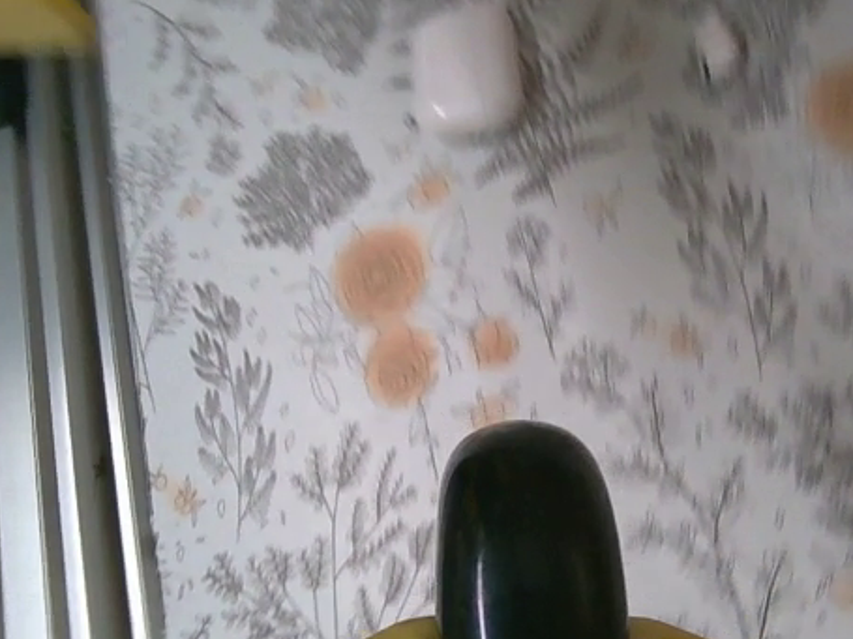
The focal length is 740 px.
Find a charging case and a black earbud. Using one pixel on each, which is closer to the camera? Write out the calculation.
Charging case: at (465, 68), depth ≈ 30.4 cm
Black earbud: at (531, 570), depth ≈ 7.4 cm
Compare the depths: 7.4 < 30.4
Answer: black earbud
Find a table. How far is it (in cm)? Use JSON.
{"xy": [816, 495], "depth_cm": 23.9}
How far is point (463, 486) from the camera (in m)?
0.084
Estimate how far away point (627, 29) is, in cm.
30.2
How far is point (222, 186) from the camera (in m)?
0.326
